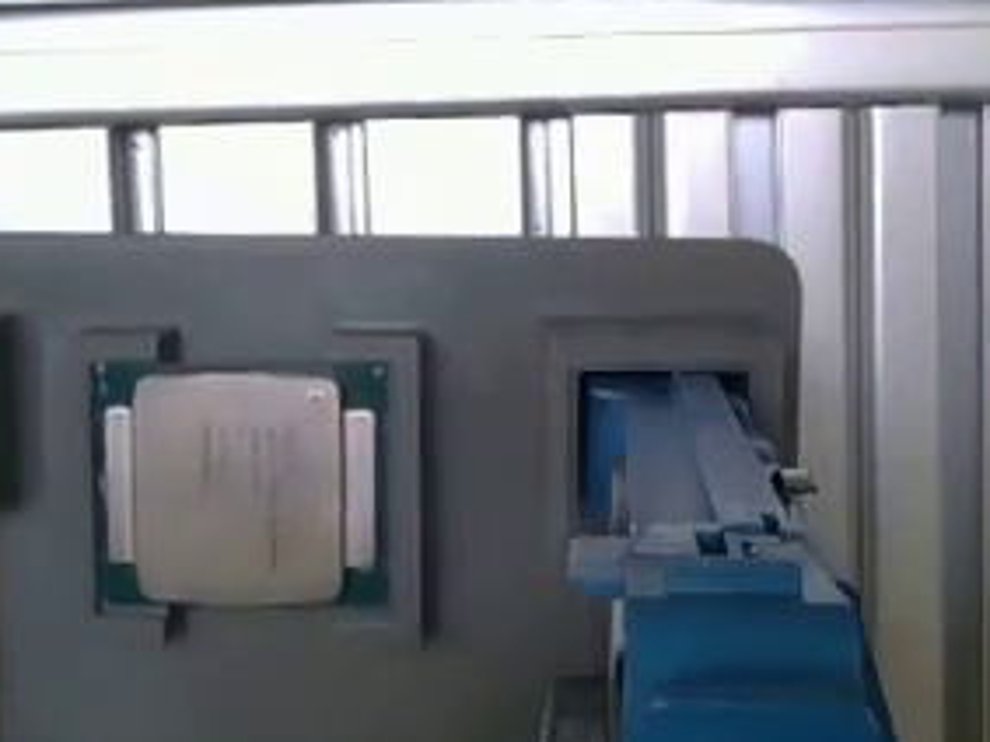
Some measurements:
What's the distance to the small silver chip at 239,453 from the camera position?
24.5 centimeters

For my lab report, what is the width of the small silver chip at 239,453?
3.7 centimeters

